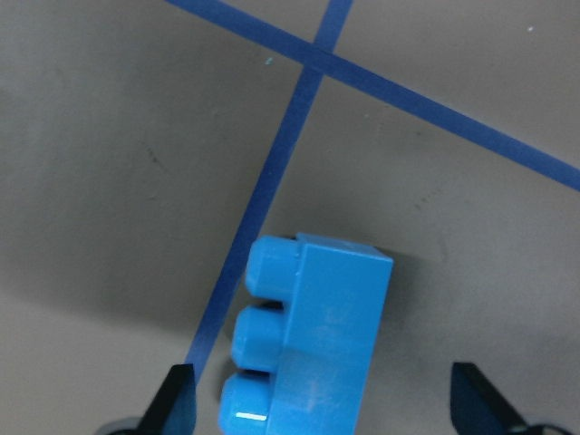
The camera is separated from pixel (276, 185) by 19 cm.
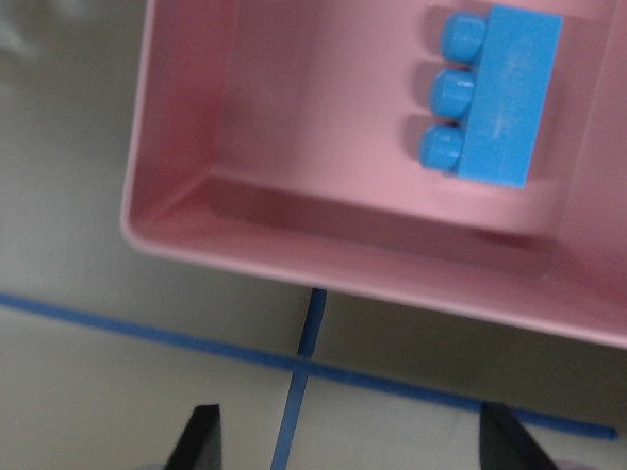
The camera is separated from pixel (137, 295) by 32 cm.
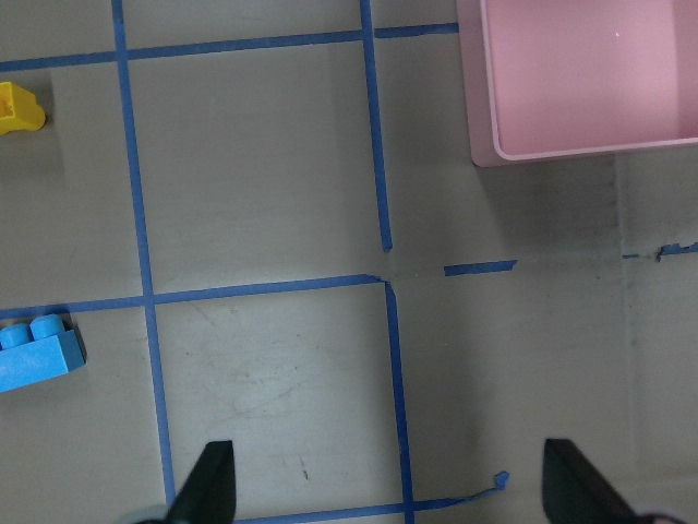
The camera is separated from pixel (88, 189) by 49 cm.
